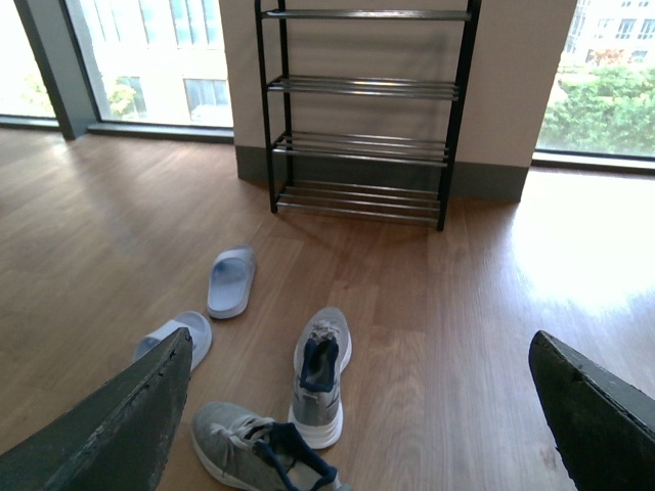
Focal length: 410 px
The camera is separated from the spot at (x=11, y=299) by 35.1 inches.
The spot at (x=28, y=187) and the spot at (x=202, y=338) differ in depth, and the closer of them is the spot at (x=202, y=338).
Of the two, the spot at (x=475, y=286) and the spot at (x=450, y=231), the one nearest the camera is the spot at (x=475, y=286).
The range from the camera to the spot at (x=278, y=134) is 52.4 inches.
